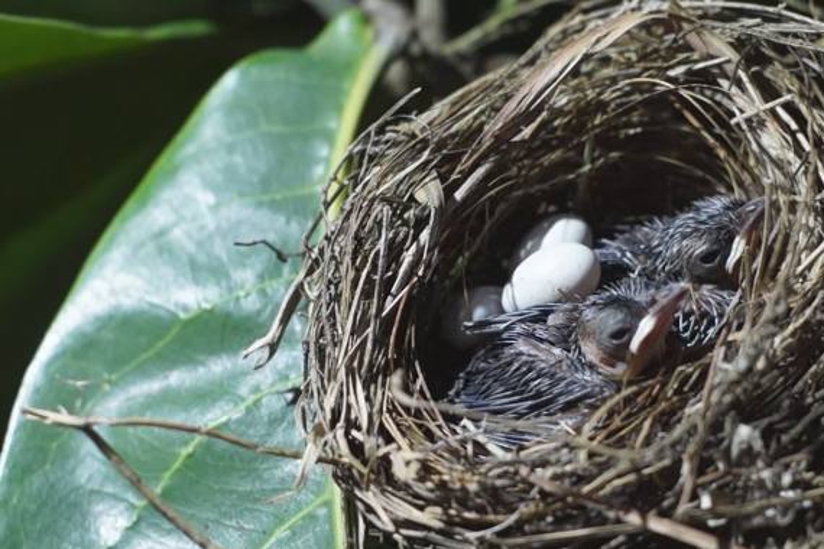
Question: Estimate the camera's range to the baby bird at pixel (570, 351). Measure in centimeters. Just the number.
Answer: 38.5

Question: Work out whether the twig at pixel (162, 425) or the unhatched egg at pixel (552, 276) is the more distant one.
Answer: unhatched egg

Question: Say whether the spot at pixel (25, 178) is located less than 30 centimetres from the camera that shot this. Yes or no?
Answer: No

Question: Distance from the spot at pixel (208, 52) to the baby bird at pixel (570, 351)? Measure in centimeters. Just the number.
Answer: 14.9

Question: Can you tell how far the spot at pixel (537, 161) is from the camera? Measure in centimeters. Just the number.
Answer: 40.2

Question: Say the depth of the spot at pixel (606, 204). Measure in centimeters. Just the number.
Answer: 42.2

